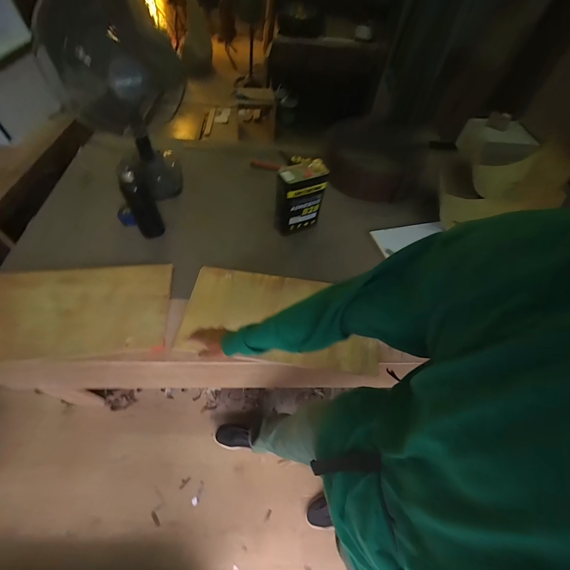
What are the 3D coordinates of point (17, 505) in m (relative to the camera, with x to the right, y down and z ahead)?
(-1.067, 0.879, 1.057)

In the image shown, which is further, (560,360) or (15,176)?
(15,176)

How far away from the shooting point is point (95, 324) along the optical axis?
76.6cm

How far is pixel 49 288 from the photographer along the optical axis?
33.84 inches

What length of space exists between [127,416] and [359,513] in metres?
1.248

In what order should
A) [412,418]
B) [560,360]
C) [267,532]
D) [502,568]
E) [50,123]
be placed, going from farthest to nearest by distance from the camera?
[50,123], [267,532], [412,418], [502,568], [560,360]

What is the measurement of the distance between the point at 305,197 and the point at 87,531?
4.861ft

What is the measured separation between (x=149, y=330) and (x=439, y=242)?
2.612 feet

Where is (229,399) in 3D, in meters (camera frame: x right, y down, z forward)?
(-0.275, 0.564, 1.329)

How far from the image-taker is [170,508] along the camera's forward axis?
3.564 ft

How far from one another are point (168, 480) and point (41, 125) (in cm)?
201.8

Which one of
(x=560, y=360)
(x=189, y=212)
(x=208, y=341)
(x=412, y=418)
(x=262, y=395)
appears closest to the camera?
(x=560, y=360)

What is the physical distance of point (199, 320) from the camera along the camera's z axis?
0.877 meters

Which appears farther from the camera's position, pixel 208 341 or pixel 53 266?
pixel 53 266

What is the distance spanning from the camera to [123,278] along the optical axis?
85.7cm

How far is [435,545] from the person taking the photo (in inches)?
10.02

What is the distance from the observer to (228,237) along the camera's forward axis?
0.996m

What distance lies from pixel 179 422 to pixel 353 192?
140.8 centimetres

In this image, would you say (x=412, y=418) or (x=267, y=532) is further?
(x=267, y=532)

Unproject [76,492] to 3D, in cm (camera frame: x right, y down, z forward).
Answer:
(-85.8, 84.7, 108.9)

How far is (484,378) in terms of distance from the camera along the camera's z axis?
182 mm

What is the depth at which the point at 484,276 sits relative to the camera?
0.196 meters

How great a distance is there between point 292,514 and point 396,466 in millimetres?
1081
